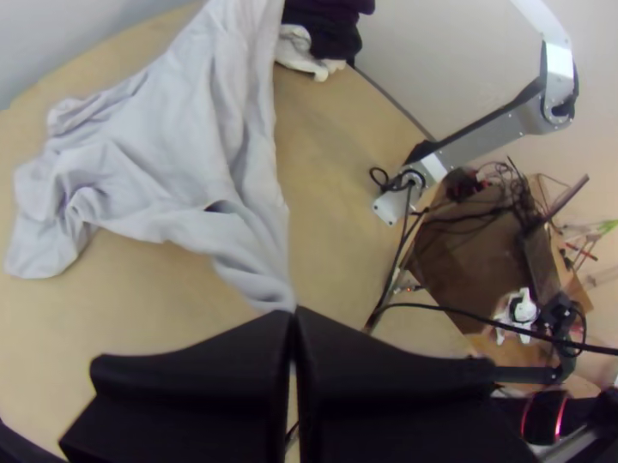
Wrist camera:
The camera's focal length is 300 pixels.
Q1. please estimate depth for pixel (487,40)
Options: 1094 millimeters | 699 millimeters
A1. 699 millimeters

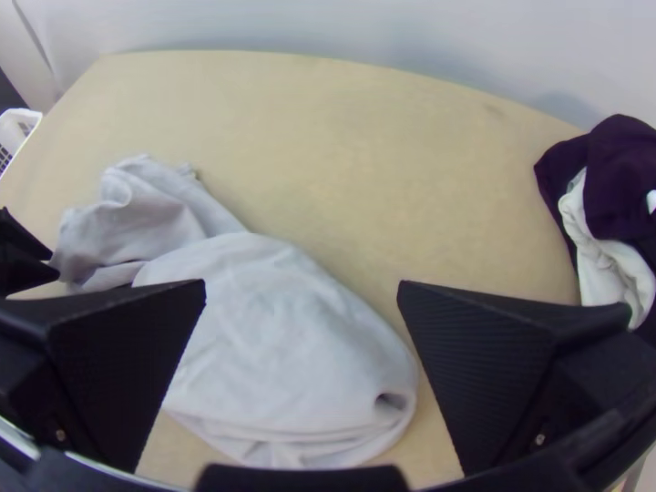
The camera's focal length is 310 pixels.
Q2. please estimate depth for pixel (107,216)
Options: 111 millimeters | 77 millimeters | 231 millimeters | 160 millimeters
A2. 231 millimeters

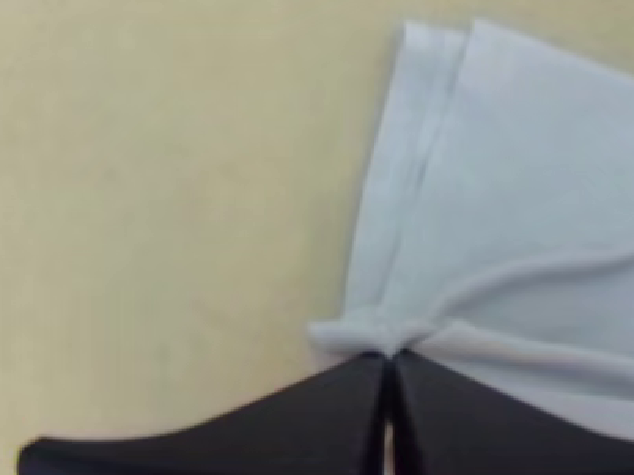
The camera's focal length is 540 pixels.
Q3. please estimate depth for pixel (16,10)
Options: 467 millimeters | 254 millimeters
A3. 254 millimeters

